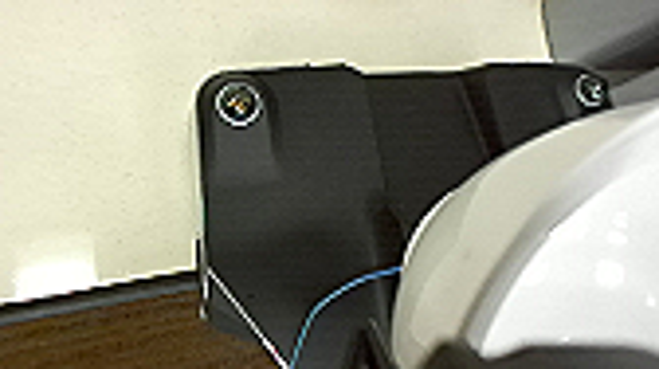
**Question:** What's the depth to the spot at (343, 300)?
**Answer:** About 40.6 cm

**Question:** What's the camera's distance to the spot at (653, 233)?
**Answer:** About 17.1 cm

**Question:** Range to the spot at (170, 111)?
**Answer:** About 71.2 cm

